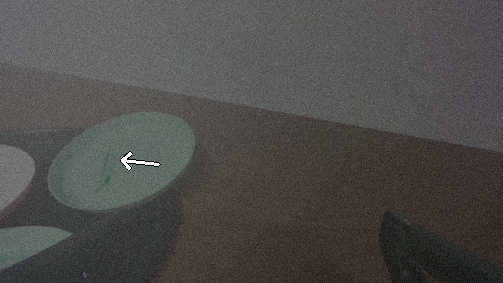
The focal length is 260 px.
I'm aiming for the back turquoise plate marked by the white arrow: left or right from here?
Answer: left
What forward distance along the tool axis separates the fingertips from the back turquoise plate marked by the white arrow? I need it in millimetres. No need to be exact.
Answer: 237
